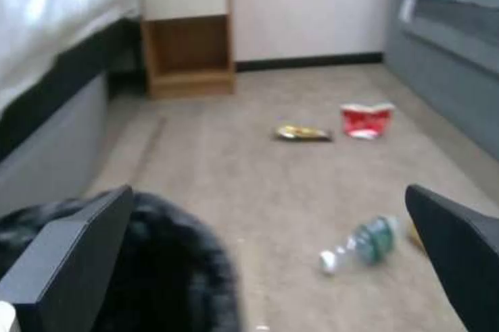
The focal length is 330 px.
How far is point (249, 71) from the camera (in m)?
1.865
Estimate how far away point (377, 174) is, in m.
0.952
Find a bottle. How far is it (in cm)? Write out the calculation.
Pixel: (371, 242)
Edge pixels: (322, 267), (397, 230)
Size in pixels = √((397 - 322)² + (267 - 230)²) = 84 px
Actual size ≈ 16.3 cm
Distance = focal length × actual size / size in pixels = 330 × 16.3 / 84 = 64.0 cm
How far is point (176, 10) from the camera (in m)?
1.440
